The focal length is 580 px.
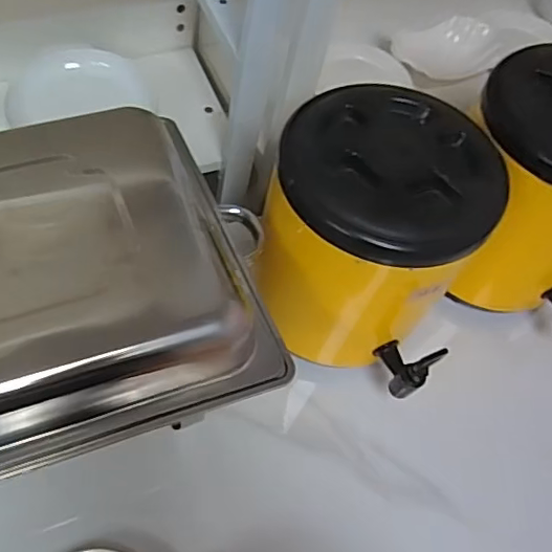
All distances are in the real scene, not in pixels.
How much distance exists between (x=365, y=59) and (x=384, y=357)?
45.6cm

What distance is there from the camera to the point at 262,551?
0.647 metres

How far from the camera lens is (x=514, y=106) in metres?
0.669

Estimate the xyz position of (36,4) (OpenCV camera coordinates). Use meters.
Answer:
(-0.359, -0.399, 0.835)

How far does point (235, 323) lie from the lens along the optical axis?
0.477m

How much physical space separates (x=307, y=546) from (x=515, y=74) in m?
0.567

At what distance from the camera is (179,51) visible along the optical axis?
36.32 inches

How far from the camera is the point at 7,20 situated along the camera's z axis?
32.74 inches

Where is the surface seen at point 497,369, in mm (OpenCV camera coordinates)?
(308, 137, 881)

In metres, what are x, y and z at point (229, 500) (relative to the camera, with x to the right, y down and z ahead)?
(-0.056, 0.253, 0.643)

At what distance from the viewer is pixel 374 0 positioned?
1241 millimetres

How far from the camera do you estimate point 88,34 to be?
88.2 centimetres

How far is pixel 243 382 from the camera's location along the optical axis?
0.491 metres

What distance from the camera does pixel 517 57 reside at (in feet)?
2.291

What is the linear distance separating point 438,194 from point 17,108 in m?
0.532

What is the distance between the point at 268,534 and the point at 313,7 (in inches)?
22.56
